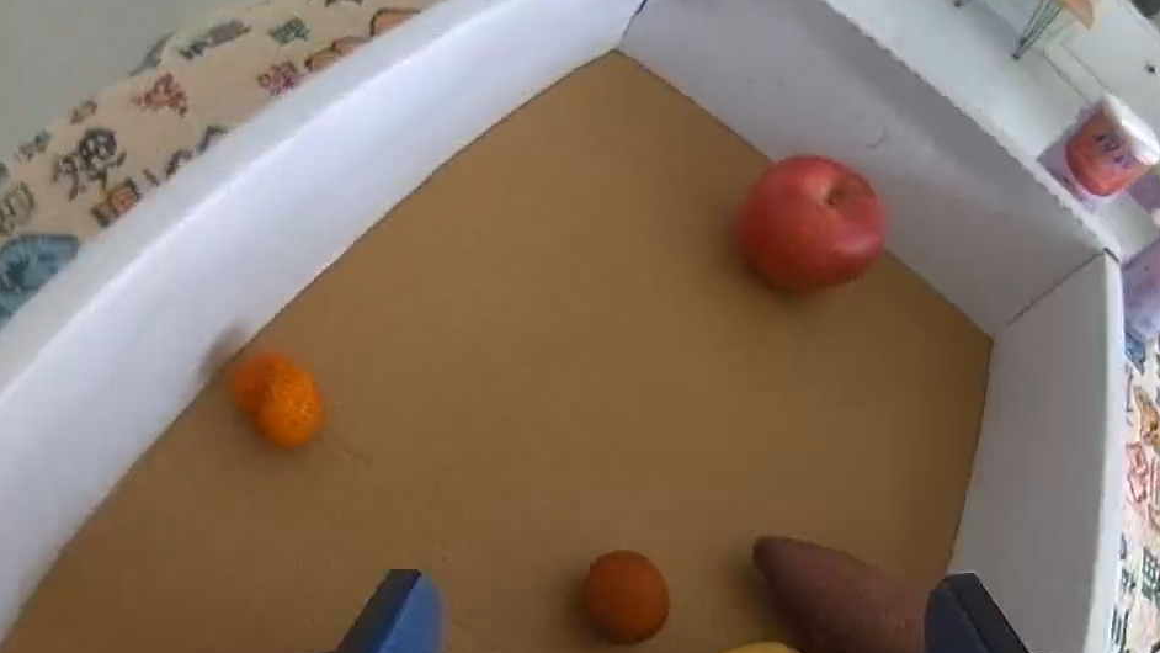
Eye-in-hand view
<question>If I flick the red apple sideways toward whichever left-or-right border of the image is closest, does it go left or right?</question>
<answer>Right</answer>
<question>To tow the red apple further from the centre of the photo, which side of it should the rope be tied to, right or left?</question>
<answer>Right</answer>
